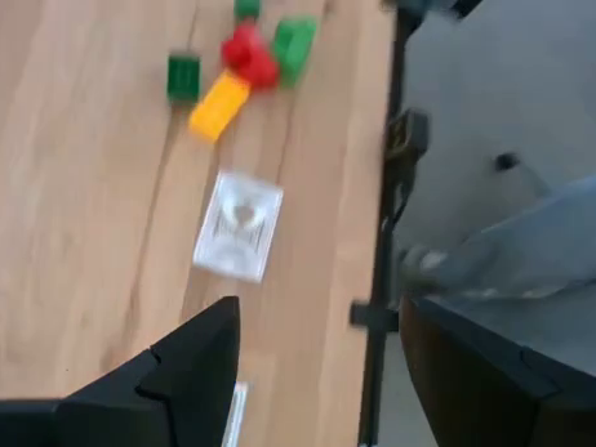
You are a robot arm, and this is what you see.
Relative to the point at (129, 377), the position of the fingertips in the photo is higher.
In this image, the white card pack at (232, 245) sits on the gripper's left.
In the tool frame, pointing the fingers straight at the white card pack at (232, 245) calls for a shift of 52 millimeters left and 83 millimeters down.
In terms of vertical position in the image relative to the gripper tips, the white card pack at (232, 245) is further up.
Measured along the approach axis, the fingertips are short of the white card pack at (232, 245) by 258 millimeters.
